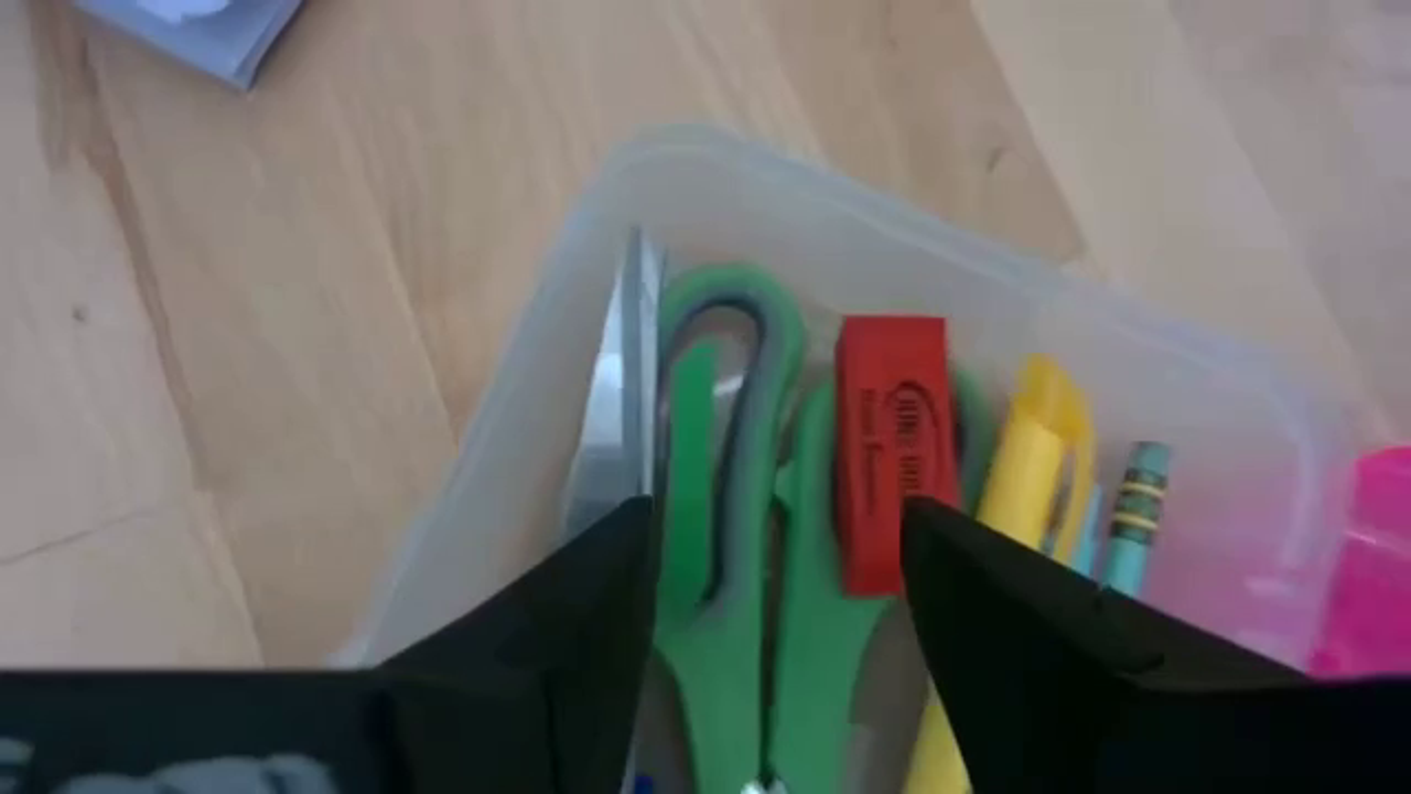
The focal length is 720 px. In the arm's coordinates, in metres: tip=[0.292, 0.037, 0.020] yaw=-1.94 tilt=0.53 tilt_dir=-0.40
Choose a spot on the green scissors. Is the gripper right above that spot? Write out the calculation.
Green scissors: at (739, 477)
Spot straight below the gripper: (766, 521)
Offset right in the image ≈ -0.005 m
Offset up in the image ≈ 0.008 m
Image right, in the arm's axes = (cos(yaw), sin(yaw)) = (cos(-1.94), sin(-1.94)) = (-0.361, -0.933)
Image up, in the arm's axes = (-sin(yaw), cos(yaw)) = (0.933, -0.361)
Move = offset right * image right + offset up * image up = -0.005 * (-0.361, -0.933) + 0.008 * (0.933, -0.361) = (0.009, 0.002) m
Target = tip + move = (0.292, 0.037) + (0.009, 0.002) = (0.301, 0.039) m
Distance to move = sqrt(0.009^2 + 0.002^2) = 0.009 m
Lined up (within 0.02 m)? 0.009 < 0.02, so yes
